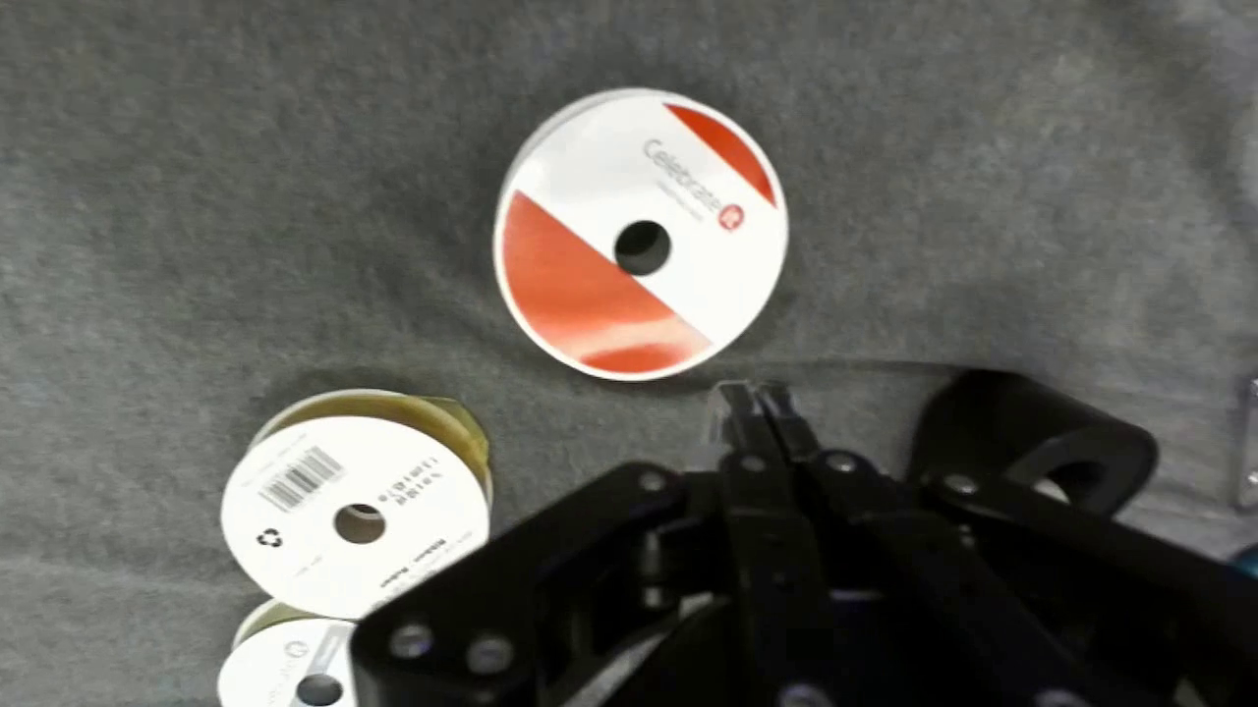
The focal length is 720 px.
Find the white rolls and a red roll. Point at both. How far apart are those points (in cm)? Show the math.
White rolls: pixel (314, 535), depth ≈ 28.3 cm
Red roll: pixel (642, 204), depth ≈ 23.7 cm
Offset in the image plane ≈ 17.5 cm
Depth offset = 28.3 - 23.7 = 4.6 cm
Total distance = sqrt(offset in the image plane^2 + depth offset^2) = sqrt(17.5^2 + 4.6^2) = 18.1 cm
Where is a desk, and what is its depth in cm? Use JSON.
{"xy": [197, 196], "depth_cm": 24.4}
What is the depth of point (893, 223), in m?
0.281
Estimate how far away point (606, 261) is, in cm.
24.4
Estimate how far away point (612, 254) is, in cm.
24.4
